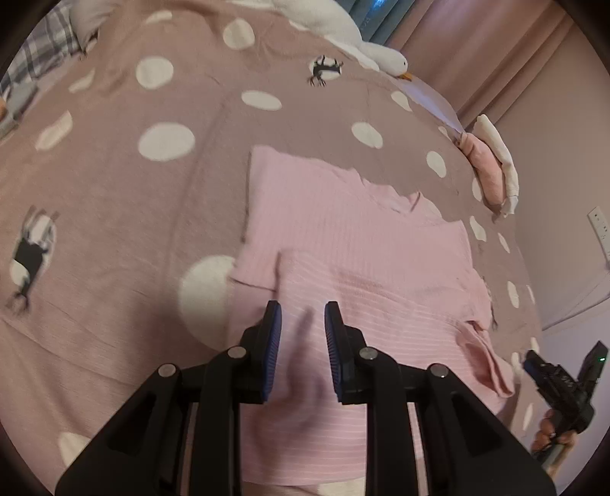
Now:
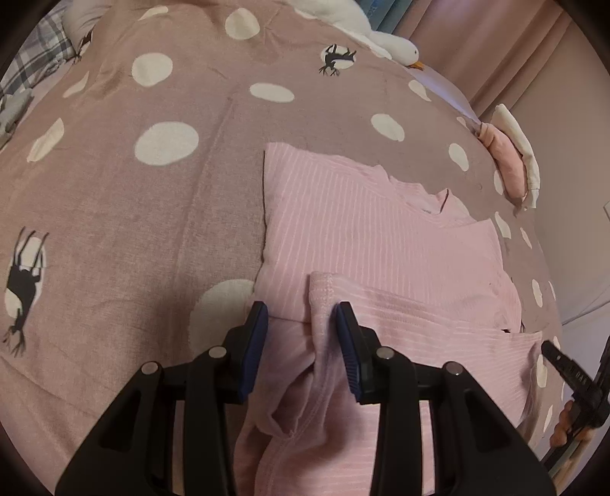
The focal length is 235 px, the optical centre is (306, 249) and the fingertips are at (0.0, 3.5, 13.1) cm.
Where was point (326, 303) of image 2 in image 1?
[292, 272]
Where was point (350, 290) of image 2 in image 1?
[316, 266]
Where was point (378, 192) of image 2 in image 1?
[349, 192]
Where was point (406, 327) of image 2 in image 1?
[365, 302]
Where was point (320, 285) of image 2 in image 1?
[288, 259]
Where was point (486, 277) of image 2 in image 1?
[453, 272]
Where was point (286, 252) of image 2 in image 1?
[263, 234]
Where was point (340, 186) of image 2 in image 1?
[314, 185]
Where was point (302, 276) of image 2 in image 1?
[274, 253]
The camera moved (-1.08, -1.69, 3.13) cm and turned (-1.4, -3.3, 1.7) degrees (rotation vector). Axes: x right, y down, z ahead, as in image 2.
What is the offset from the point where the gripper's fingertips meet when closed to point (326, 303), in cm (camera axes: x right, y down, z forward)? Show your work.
Same point in image 1: (292, 272)
Lens distortion: small
With the camera's turn undone = (292, 272) rotated by (1.4, 3.3, -1.7) degrees = (306, 266)
Disparity in y = 266 - 303 = -37 px
Pixels from centre = 266 - 249 = 17 px
Depth = (focal length · move down - pixels from centre · move ahead) / disparity = (235 · (-1.69) - 17 · 3.13) / (-37) = (-397.15 - 53.21) / (-37) = -450.36 / (-37) = 12.2 cm
Right of the camera = (x - centre x) · depth / focal length = (326 - 306) · 12.2 / 235 = 1.0 cm
Down from the camera = (y - centre y) · depth / focal length = (303 - 249) · 12.2 / 235 = 2.8 cm
From the fingertips = (right, down, depth) - fingertips = (1.0, 2.8, 12.2) - (0.0, 3.5, 13.1) = (1.0, -0.7, -0.9) cm
Is that point where the fingertips would close? yes
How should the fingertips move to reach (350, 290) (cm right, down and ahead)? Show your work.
Same point in image 1: (316, 266)
Lens distortion: small
With the camera's turn undone = (316, 266) rotated by (1.4, 3.3, -1.7) degrees = (330, 260)
Disparity in y = 260 - 290 = -30 px
Pixels from centre = 260 - 249 = 11 px
Depth = (focal length · move down - pixels from centre · move ahead) / disparity = (235 · (-1.69) - 11 · 3.13) / (-30) = (-397.15 - 34.43) / (-30) = -431.58 / (-30) = 14.4 cm
Right of the camera = (x - centre x) · depth / focal length = (350 - 306) · 14.4 / 235 = 2.7 cm
Down from the camera = (y - centre y) · depth / focal length = (290 - 249) · 14.4 / 235 = 2.5 cm
From the fingertips = (right, down, depth) - fingertips = (2.7, 2.5, 14.4) - (0.0, 3.5, 13.1) = (2.7, -1.0, 1.3) cm
Is that point where the fingertips would close? no
